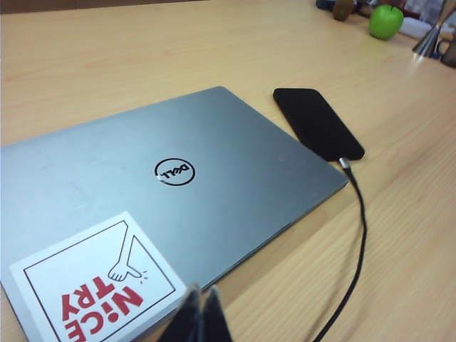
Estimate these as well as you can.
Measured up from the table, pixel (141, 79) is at 0.0 centimetres.
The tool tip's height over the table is 15.5 centimetres.
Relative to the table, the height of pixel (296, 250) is 0.0 centimetres.
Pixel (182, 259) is 1.9 centimetres above the table.
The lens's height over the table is 24.7 centimetres.
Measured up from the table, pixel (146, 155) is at 1.9 centimetres.
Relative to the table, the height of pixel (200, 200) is 1.9 centimetres.
